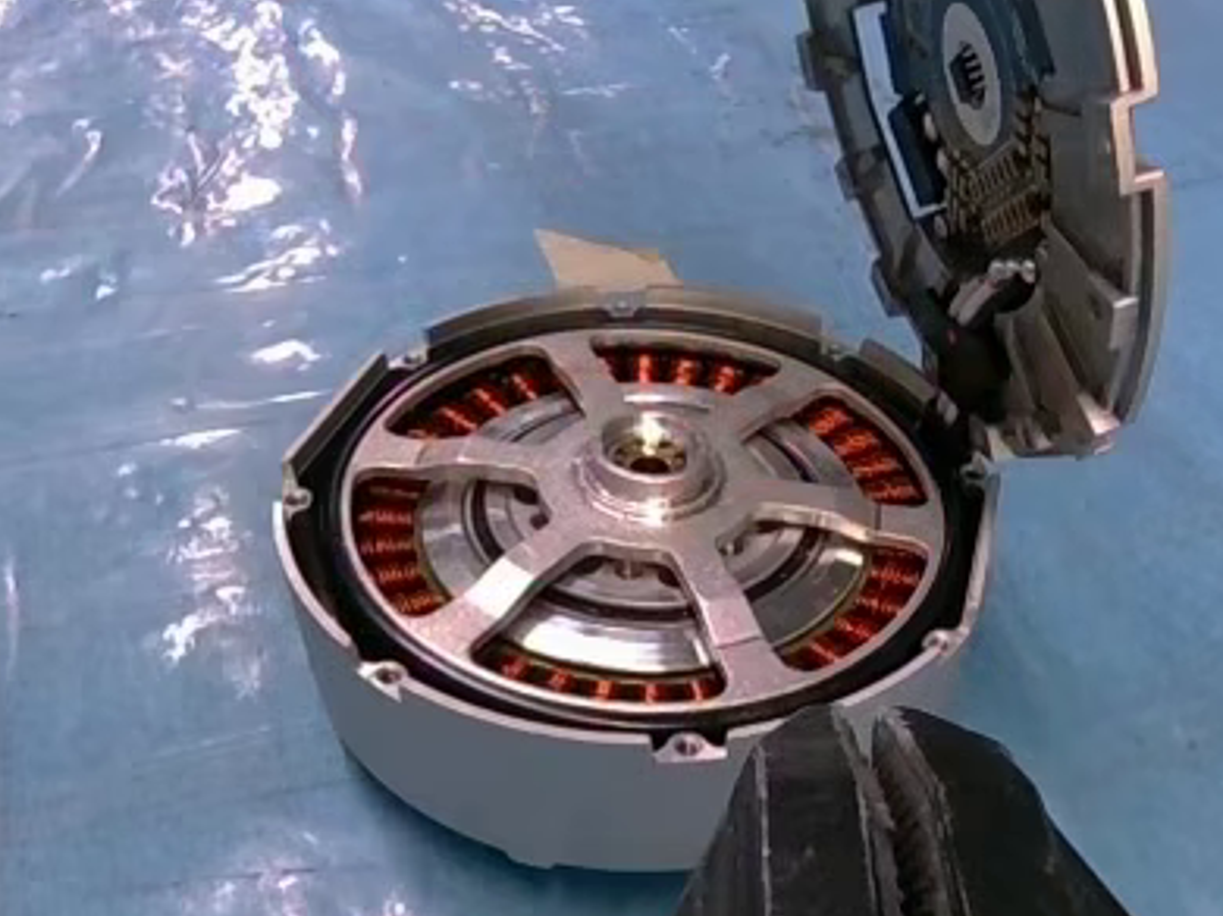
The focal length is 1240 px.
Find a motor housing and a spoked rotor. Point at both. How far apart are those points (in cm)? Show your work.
Motor housing: pixel (437, 741), depth: about 14.3 cm
Spoked rotor: pixel (641, 519), depth: about 16.1 cm
Offset in the image plane: about 3.5 cm
Depth offset = 16.1 - 14.3 = 1.8 cm
Total distance = sqrt(offset in the image plane^2 + depth offset^2) = sqrt(3.5^2 + 1.8^2) = 3.9 cm
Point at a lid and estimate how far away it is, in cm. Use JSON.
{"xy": [989, 142], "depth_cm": 14.5}
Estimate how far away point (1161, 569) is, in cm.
21.0
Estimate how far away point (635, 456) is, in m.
0.17
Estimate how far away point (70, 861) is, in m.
0.16
